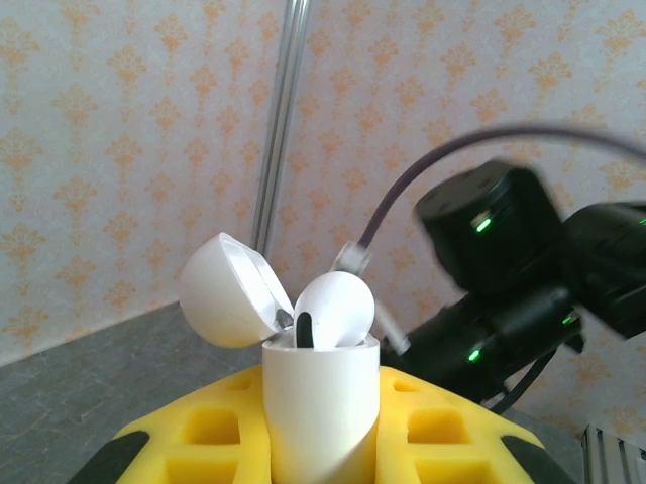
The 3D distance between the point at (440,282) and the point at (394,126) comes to 31.0 cm.
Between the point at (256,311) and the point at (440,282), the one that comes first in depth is the point at (256,311).
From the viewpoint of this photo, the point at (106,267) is 64.9 cm away.
